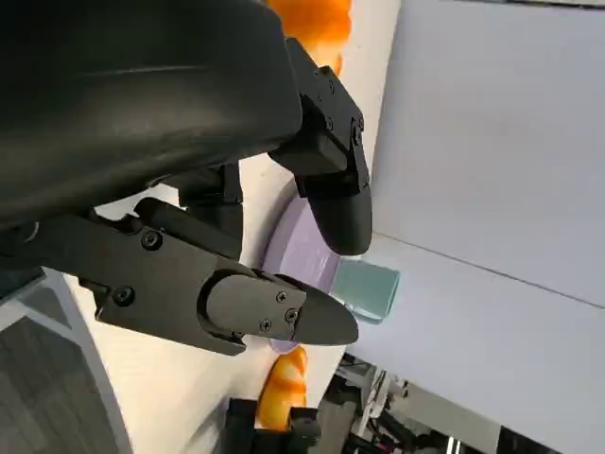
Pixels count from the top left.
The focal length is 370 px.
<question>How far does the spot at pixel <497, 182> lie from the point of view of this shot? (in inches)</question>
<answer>About 21.2 inches.</answer>
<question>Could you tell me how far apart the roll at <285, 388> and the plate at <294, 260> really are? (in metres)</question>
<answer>About 0.155 metres.</answer>
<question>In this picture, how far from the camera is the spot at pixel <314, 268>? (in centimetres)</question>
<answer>About 45.5 centimetres.</answer>
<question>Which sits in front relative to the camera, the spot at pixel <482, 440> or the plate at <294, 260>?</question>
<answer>The plate at <294, 260>.</answer>
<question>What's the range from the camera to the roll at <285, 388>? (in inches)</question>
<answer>About 16.9 inches.</answer>
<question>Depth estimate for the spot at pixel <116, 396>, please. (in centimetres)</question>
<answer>About 21.2 centimetres.</answer>
